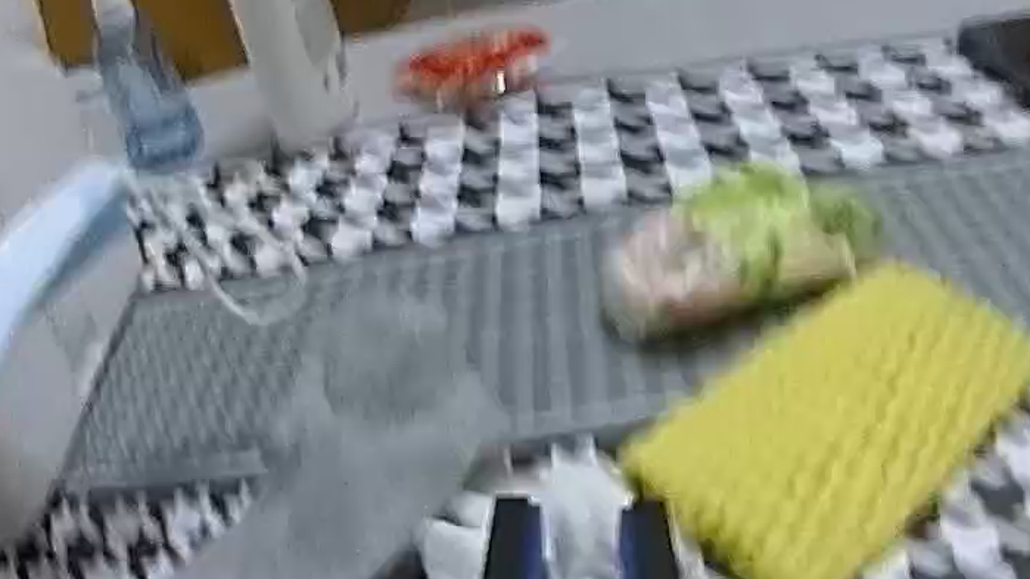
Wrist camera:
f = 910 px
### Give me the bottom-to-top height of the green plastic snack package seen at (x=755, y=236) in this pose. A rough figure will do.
The green plastic snack package seen at (x=755, y=236) rises 3 cm from the table.

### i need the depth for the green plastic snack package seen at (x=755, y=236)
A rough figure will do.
In this image, the depth of the green plastic snack package seen at (x=755, y=236) is roughly 28 cm.

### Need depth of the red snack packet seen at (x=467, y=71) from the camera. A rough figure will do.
The camera sees the red snack packet seen at (x=467, y=71) at a depth of 45 cm.

